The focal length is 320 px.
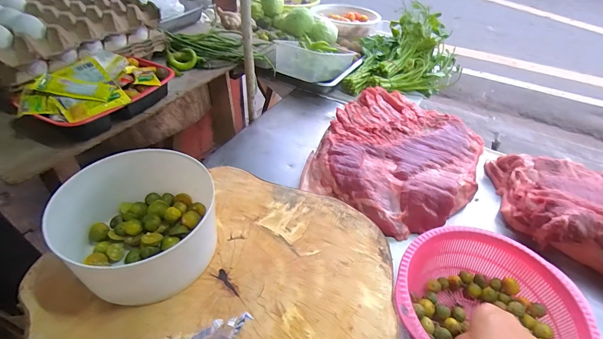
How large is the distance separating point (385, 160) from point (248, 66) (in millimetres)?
370

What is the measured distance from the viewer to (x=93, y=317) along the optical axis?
359mm

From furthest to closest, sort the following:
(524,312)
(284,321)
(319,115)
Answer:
(319,115)
(524,312)
(284,321)

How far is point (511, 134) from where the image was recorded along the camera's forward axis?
2.10 meters

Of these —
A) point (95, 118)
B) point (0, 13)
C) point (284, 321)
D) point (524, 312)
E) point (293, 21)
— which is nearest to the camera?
point (284, 321)

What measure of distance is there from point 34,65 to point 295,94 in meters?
0.59

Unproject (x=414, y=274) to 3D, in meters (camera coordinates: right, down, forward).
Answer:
(0.173, 0.160, 0.480)

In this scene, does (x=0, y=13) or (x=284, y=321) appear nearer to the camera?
(x=284, y=321)

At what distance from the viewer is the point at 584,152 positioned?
6.391 ft

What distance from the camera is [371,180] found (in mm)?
612

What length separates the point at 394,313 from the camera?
38.7cm

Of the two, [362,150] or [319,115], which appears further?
[319,115]

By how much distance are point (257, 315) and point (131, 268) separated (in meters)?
0.15

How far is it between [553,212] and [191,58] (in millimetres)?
755

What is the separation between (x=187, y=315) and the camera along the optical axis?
371 mm

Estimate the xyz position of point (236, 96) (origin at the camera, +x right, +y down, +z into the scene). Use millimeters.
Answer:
(-226, -256, 1127)

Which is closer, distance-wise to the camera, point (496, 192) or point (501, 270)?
point (501, 270)

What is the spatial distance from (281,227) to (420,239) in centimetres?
20.9

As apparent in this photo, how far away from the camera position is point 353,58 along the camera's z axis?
0.97m

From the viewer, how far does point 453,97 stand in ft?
8.56

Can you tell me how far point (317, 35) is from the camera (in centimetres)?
104.1

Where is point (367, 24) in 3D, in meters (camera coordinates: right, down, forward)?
(0.261, -0.570, 1.235)

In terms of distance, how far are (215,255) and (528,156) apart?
2.202ft
